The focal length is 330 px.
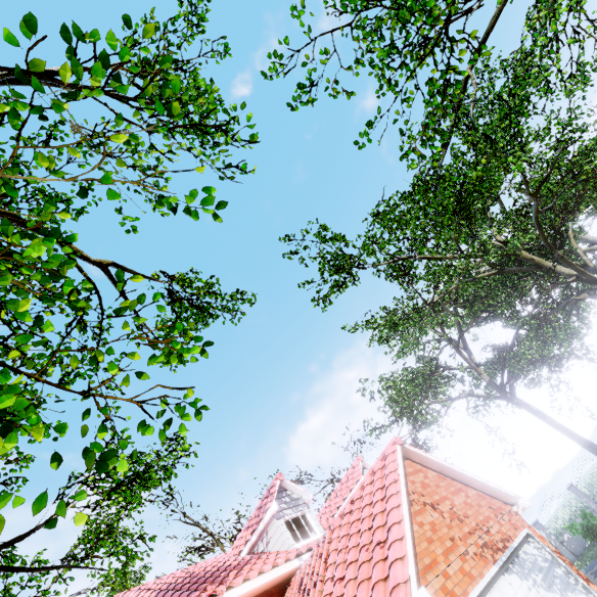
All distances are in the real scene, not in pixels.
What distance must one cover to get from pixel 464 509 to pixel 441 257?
1425cm

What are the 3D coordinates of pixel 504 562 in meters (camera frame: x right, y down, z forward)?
(4.48, 5.77, 7.09)

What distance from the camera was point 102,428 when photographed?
306cm

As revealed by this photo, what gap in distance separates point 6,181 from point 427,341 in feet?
92.8

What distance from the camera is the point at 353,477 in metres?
17.2

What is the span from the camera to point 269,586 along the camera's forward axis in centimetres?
978

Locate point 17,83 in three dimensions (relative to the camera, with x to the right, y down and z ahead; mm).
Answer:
(-5218, -3986, 6059)

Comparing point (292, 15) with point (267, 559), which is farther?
point (267, 559)

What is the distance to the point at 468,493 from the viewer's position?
28.8 feet

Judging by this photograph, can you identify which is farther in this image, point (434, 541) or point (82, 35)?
point (434, 541)

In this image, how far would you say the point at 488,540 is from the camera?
7341 mm

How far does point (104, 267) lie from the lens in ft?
30.0

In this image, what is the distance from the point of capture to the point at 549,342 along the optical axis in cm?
1593

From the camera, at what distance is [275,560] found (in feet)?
34.4

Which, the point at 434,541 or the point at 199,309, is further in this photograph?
the point at 199,309

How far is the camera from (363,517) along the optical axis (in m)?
7.56

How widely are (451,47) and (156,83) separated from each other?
6.48 m

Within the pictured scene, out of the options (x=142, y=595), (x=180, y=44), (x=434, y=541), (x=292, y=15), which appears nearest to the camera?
(x=292, y=15)

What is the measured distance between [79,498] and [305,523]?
517 inches

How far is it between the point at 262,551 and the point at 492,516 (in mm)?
8604

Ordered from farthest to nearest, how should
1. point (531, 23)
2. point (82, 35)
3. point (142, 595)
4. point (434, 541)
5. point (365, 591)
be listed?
point (142, 595)
point (531, 23)
point (434, 541)
point (365, 591)
point (82, 35)

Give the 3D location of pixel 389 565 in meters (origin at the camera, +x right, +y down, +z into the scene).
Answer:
(1.54, 4.53, 5.46)

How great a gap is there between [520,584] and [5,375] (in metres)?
9.67
